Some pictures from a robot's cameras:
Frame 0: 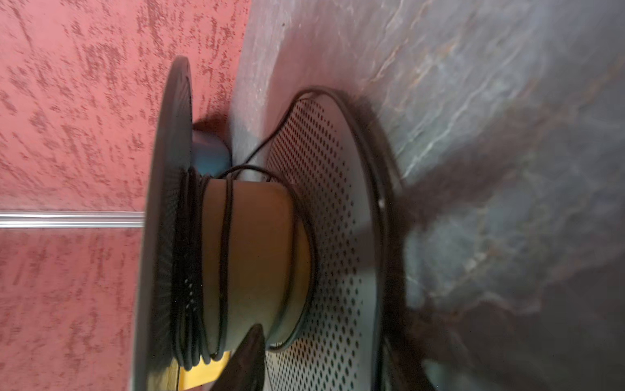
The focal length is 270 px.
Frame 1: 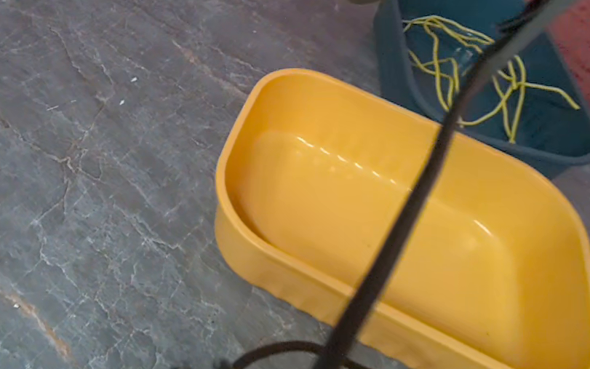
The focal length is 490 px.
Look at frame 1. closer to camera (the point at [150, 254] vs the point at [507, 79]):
point at [150, 254]
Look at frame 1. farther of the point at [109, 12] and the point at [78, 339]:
point at [109, 12]
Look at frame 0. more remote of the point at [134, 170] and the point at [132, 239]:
point at [132, 239]
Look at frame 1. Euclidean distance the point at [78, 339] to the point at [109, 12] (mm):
302
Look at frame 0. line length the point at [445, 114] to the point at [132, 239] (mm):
979
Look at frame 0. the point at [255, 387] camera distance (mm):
91
